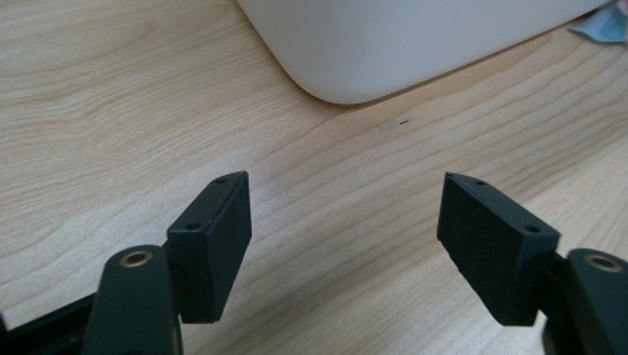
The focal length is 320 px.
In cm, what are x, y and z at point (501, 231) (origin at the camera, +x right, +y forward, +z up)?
(4.3, 7.3, -1.2)

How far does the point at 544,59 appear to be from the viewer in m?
0.196

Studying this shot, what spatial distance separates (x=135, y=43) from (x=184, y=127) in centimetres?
6.1

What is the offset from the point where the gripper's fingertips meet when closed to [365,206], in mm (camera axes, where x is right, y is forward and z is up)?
(13, 27, -5)

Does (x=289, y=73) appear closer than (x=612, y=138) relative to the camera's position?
Yes

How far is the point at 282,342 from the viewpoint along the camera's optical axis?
0.377 feet

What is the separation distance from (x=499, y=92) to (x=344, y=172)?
0.350 feet

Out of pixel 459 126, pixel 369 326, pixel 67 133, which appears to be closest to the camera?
pixel 369 326

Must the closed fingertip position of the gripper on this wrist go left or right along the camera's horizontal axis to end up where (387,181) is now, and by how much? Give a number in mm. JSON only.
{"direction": "right", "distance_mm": 24}

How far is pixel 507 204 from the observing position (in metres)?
0.078

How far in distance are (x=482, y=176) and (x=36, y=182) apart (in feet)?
0.640

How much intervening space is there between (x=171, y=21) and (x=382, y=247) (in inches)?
6.43

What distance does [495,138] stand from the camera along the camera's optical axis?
0.165 m

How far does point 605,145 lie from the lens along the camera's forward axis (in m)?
0.170

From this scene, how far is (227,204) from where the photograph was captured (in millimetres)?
82

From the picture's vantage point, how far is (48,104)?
0.146 meters

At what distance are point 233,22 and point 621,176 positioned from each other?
0.723 feet

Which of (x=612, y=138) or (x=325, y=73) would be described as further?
(x=612, y=138)

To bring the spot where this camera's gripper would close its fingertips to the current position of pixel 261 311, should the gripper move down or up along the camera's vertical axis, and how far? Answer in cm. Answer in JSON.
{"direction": "down", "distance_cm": 4.2}

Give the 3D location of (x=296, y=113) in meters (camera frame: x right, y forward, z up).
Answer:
(-0.009, 0.158, 0.032)

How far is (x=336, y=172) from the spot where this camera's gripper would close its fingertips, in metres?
0.035

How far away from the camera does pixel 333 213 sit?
0.138m

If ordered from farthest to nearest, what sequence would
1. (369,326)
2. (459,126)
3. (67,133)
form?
(459,126) > (67,133) > (369,326)

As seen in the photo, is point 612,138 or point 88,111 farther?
point 612,138

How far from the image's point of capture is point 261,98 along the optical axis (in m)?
0.160

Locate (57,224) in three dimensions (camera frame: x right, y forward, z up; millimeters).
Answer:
(-100, 123, -18)

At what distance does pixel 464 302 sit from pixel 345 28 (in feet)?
0.378
